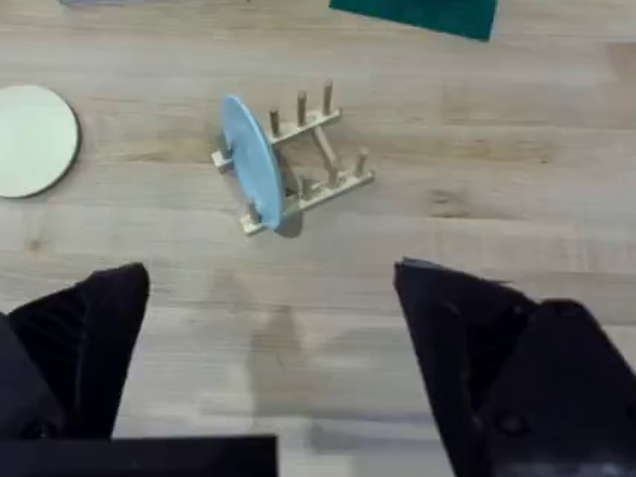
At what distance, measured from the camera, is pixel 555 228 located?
51.0cm

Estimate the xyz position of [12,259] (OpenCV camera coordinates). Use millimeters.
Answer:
(-282, 19, 480)

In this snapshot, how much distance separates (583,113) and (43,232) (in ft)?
1.70

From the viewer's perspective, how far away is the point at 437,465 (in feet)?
1.51

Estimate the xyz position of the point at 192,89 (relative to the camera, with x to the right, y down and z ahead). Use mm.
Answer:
(-124, -146, 524)

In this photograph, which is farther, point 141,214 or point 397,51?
point 397,51

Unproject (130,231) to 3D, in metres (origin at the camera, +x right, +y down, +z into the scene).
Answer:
(-0.175, -0.007, 0.491)

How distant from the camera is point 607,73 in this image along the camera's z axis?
54.6 cm

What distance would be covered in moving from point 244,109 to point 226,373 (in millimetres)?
225

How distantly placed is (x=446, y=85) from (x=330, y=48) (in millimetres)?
118

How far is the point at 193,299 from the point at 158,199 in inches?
3.96

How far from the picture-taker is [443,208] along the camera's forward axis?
0.51 m

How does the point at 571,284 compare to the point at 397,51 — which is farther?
the point at 397,51

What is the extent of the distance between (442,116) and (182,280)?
28.9 cm

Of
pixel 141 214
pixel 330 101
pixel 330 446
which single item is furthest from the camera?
pixel 330 101

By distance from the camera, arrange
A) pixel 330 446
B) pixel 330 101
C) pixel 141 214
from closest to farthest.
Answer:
pixel 330 446 < pixel 141 214 < pixel 330 101

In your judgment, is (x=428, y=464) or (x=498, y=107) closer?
(x=428, y=464)

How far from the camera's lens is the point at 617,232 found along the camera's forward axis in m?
0.51

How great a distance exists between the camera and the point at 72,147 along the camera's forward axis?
1.635 ft

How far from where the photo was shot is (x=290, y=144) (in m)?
0.52

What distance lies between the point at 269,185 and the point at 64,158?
21.9 centimetres

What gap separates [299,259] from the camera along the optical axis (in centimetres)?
49.2

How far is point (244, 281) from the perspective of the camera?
1.592ft
